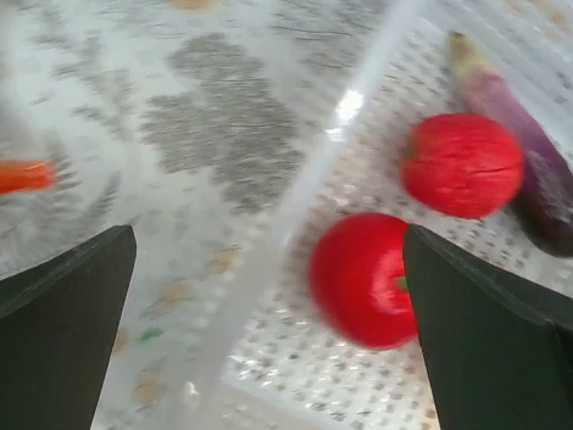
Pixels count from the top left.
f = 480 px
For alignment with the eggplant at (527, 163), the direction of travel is right.
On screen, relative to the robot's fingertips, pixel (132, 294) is lower.
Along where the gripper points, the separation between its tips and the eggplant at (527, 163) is 11.9 centimeters.
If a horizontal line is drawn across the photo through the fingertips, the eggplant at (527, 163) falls above it.
